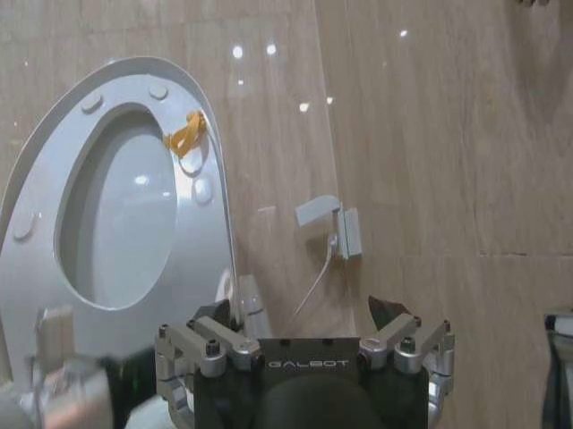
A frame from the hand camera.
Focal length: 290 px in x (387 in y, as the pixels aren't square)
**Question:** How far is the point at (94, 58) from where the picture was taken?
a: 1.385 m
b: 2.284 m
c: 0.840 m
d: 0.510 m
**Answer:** c

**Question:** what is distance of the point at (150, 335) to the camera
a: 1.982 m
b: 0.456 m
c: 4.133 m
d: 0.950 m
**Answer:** b

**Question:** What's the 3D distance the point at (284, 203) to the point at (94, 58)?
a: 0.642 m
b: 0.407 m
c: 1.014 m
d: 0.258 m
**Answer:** a

